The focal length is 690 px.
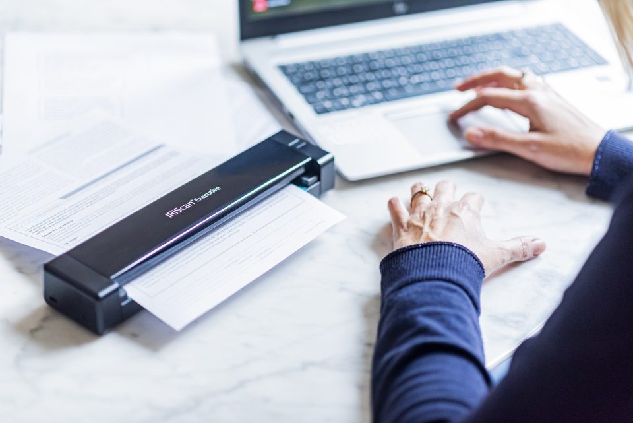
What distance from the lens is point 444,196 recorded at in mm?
817

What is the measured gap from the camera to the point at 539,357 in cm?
47

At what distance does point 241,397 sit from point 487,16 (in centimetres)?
85

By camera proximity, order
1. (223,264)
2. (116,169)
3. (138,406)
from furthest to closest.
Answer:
(116,169), (223,264), (138,406)

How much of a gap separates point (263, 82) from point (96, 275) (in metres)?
0.51

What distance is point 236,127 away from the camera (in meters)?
0.95

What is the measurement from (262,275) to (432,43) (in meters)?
0.57

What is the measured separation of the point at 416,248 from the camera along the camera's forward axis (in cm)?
71

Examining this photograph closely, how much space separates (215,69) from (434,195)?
0.43 m

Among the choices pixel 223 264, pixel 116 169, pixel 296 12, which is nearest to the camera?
pixel 223 264

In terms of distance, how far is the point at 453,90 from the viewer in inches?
40.9

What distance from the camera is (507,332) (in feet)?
2.25

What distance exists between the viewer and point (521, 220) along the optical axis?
0.84 meters

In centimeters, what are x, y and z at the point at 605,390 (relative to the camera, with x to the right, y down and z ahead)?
(21, 13, 50)

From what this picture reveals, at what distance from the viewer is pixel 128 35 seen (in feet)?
3.73

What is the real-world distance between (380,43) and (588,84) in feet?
1.07

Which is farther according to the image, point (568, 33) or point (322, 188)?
point (568, 33)

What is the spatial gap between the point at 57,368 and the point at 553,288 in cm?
51

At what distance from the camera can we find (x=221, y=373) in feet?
2.04

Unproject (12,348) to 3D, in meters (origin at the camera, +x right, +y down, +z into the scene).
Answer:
(-0.28, 0.12, 0.63)

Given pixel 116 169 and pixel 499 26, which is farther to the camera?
pixel 499 26

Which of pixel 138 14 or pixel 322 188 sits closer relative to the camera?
pixel 322 188

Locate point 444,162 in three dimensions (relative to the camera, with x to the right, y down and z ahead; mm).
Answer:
(169, -65, 908)
